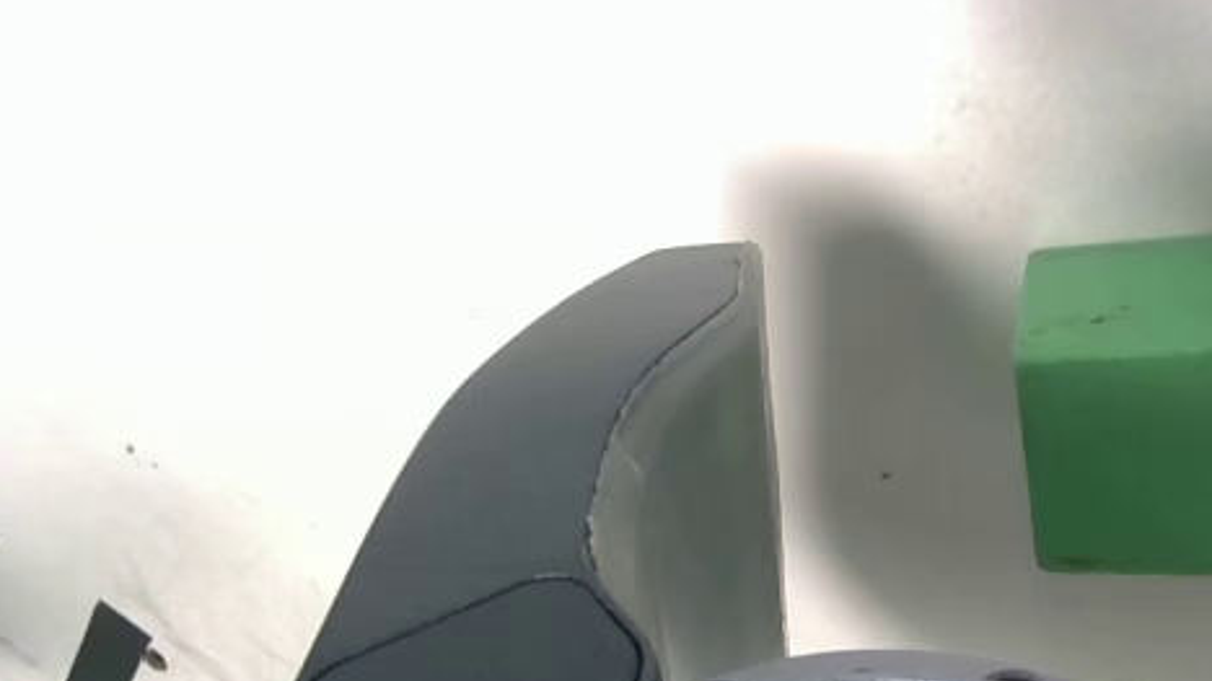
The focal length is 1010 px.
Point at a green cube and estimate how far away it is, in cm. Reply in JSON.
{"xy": [1169, 353], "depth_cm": 14.2}
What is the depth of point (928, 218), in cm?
18.0
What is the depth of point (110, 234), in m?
0.238
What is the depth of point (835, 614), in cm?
22.9
